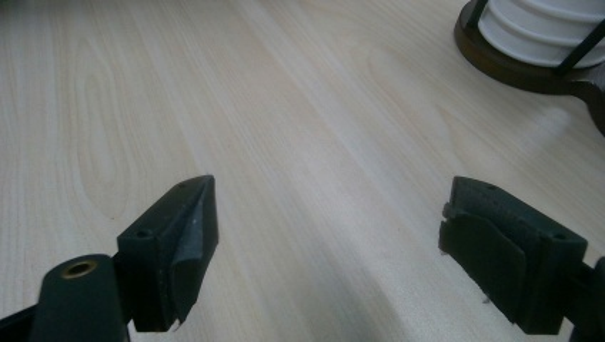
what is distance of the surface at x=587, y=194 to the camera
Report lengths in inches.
About 6.4 inches from the camera.
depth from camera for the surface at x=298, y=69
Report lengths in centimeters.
I'd estimate 22.2 centimeters.
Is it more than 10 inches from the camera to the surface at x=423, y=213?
No.
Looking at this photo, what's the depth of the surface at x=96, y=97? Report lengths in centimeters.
21.2 centimeters or so.
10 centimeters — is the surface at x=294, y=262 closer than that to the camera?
No.
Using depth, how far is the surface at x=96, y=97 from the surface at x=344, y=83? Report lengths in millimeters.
About 171 millimeters.
